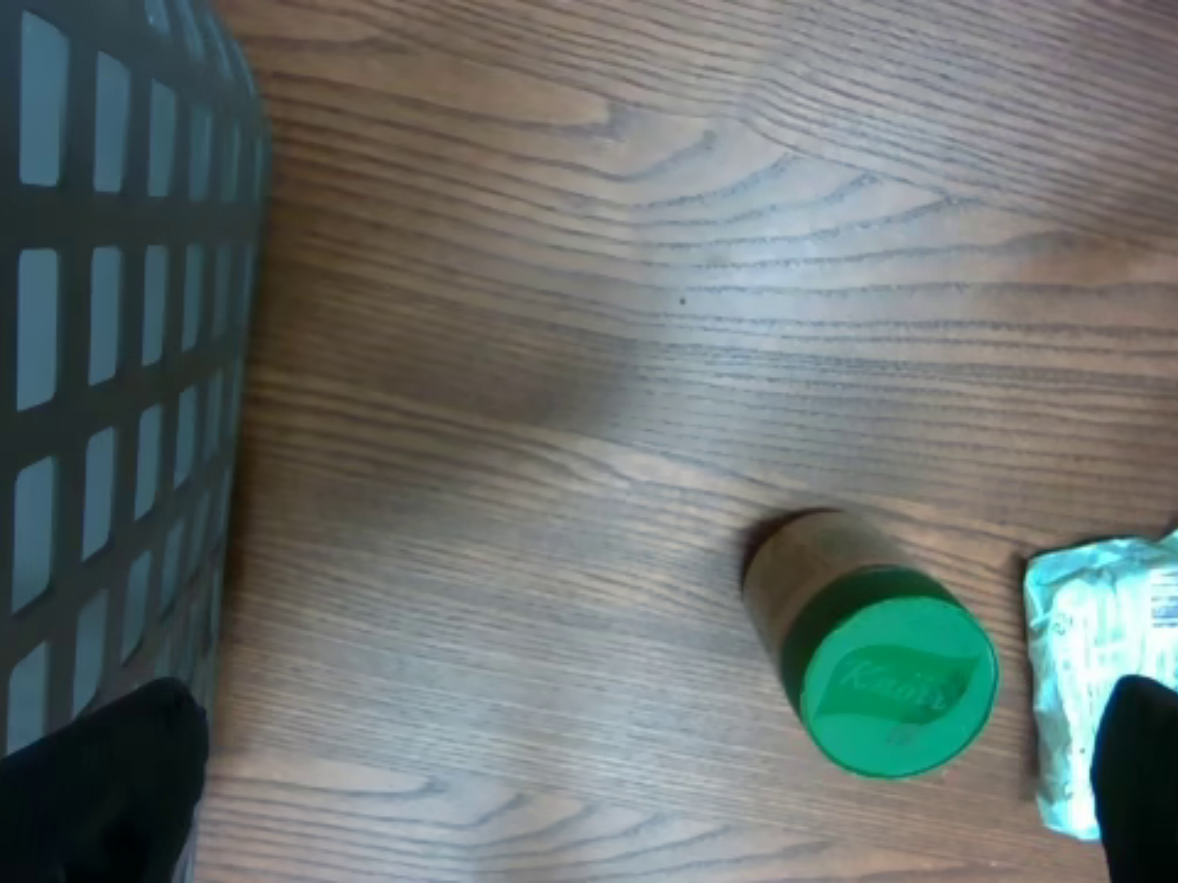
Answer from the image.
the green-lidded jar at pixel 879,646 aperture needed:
6.0 cm
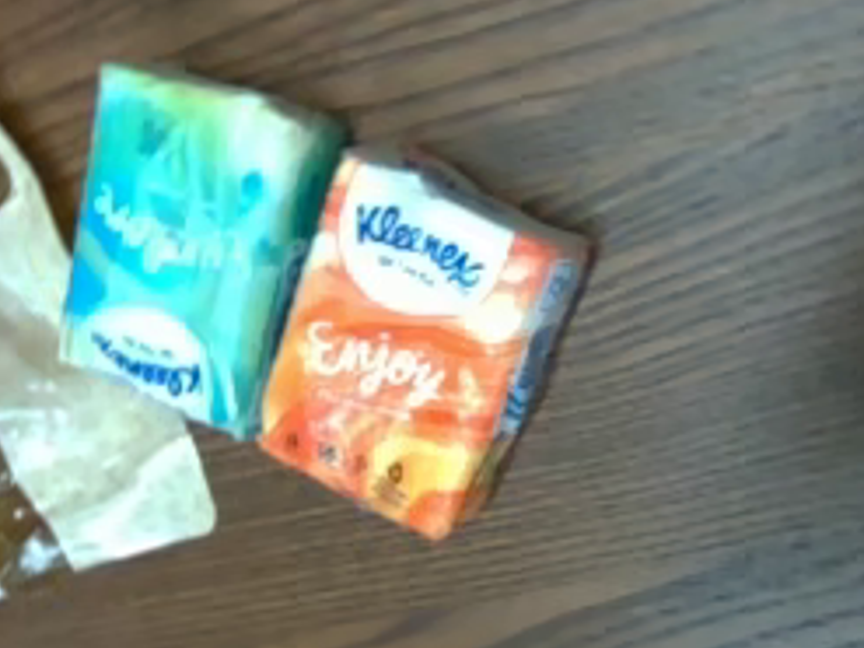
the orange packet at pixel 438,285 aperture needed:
5.5 cm
